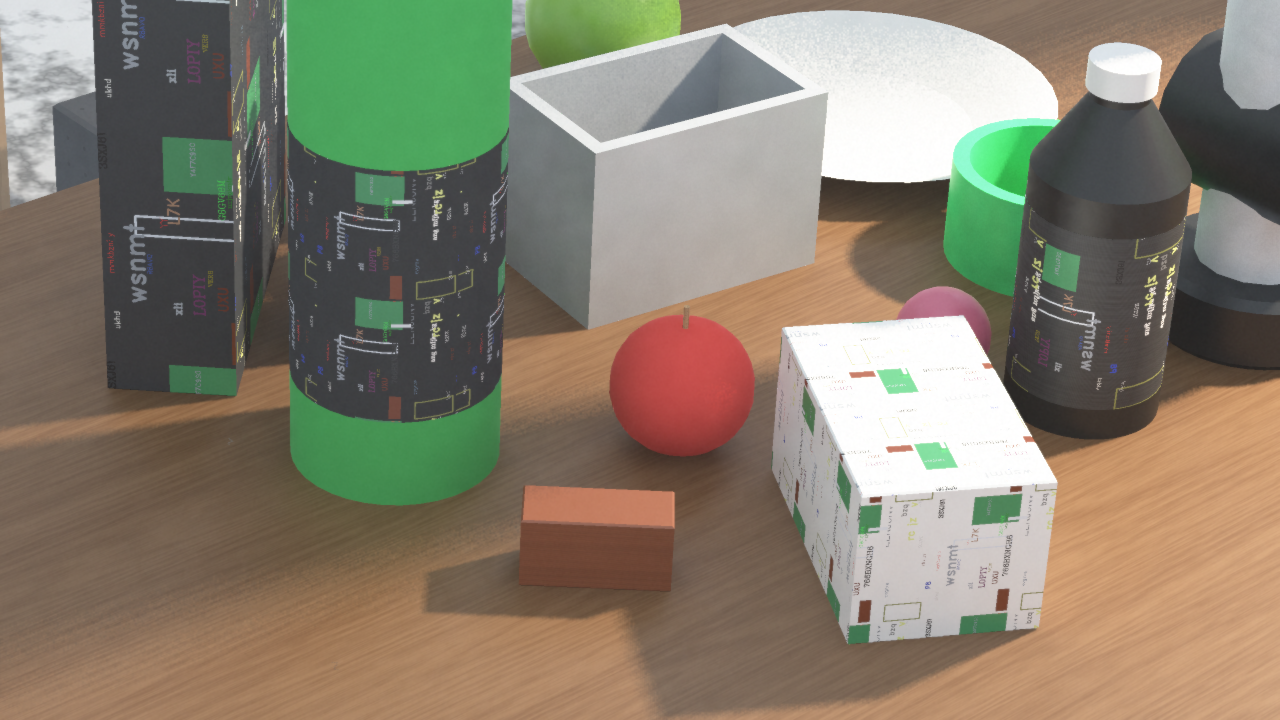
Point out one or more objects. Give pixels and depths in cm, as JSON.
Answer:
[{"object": "bin", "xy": [665, 181], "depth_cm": 150.3}]

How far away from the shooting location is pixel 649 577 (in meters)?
1.342

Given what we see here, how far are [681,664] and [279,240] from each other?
36.7 centimetres

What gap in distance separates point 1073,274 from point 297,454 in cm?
33.2

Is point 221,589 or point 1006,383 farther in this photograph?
point 1006,383

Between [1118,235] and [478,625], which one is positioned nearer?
[478,625]

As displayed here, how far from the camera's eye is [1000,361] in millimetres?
1511

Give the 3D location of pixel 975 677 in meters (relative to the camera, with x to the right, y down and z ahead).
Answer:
(0.129, 0.122, 1.306)

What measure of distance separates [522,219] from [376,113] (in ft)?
0.827

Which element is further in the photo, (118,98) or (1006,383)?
(1006,383)

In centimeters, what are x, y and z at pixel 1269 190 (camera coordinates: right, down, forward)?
(27.3, -7.3, 146.9)

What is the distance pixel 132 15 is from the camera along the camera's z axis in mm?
1365

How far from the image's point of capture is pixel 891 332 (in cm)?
139.0

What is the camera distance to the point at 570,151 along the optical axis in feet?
4.890

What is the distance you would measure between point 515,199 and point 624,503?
0.805 feet

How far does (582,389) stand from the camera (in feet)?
4.837

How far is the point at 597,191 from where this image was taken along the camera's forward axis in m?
1.483

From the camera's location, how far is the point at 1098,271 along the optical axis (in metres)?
1.416
